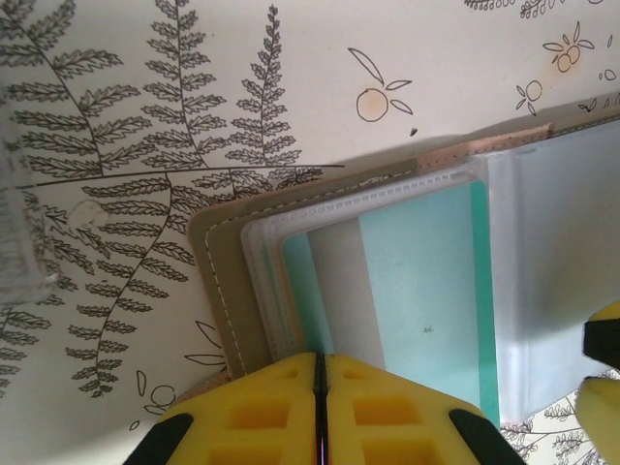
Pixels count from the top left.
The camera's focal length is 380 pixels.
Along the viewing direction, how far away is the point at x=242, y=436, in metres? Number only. 0.058
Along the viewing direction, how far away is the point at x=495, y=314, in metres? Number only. 0.113
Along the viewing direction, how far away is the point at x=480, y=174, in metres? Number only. 0.099
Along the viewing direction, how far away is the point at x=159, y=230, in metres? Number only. 0.082
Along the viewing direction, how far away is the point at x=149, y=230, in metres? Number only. 0.081
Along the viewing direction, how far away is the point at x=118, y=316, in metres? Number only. 0.083
